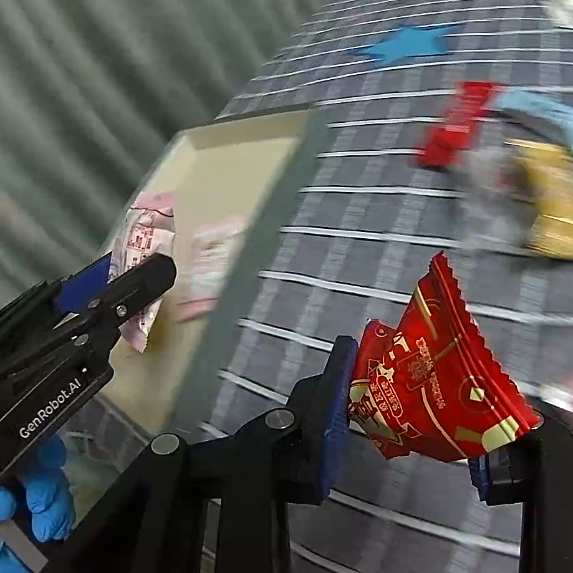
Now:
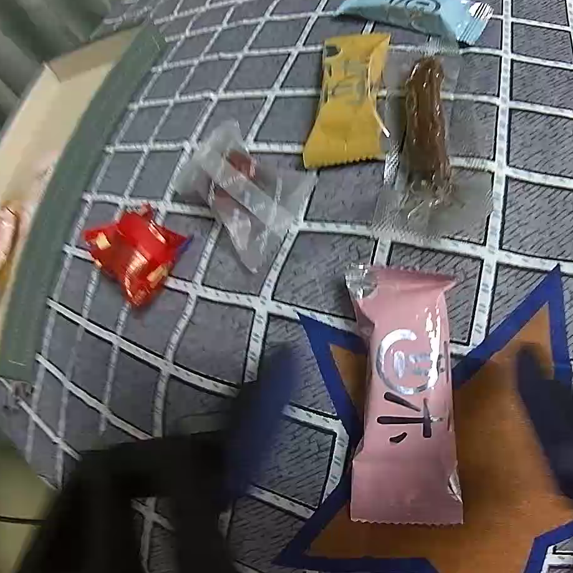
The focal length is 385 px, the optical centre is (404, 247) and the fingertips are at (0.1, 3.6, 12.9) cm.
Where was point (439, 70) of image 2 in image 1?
out of view
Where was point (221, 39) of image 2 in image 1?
[403, 134]
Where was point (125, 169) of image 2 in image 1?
[317, 253]
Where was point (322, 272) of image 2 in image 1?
[567, 358]
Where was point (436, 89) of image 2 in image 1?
out of view
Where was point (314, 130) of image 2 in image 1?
[536, 236]
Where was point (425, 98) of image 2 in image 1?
out of view
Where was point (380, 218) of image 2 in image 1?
out of view
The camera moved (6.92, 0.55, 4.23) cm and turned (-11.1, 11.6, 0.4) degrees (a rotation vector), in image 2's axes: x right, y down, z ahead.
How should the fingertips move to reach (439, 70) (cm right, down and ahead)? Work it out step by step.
Same point in image 1: out of view, so can't triangulate
Estimated depth ≈ 17.1 cm
Right of the camera ≈ 1.7 cm
Down from the camera ≈ -8.5 cm
From the fingertips = (right, down, depth) - fingertips = (1.7, -8.5, 17.1) - (0.1, 3.6, 12.9) = (1.6, -12.1, 4.2) cm
If I closed now, would that point be between the fingertips? no
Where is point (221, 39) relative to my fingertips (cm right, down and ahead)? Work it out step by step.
Same point in image 1: (403, 134)
Lens distortion: too large to triangulate
Estimated depth ≈ 22.7 cm
Right of the camera ≈ -13.3 cm
Down from the camera ≈ -15.1 cm
From the fingertips = (right, down, depth) - fingertips = (-13.3, -15.1, 22.7) - (0.1, 3.6, 12.9) = (-13.4, -18.7, 9.8) cm
If I closed now, would that point be between the fingertips? no
